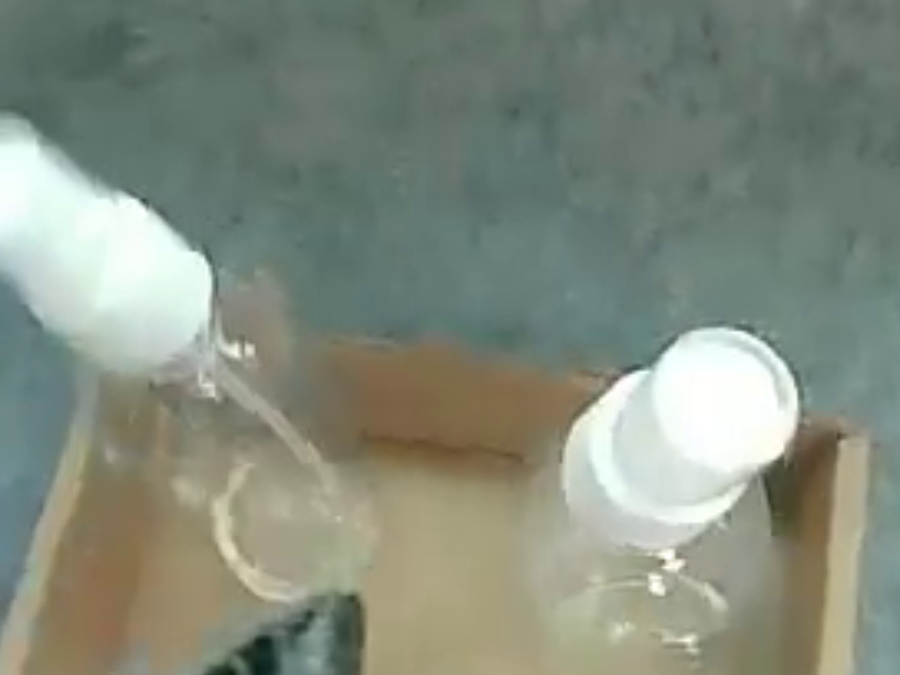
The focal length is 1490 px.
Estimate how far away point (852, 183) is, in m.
0.342
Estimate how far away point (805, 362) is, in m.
0.327
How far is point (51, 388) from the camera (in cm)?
34.1
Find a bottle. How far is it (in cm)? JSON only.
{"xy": [206, 398], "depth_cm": 24.4}
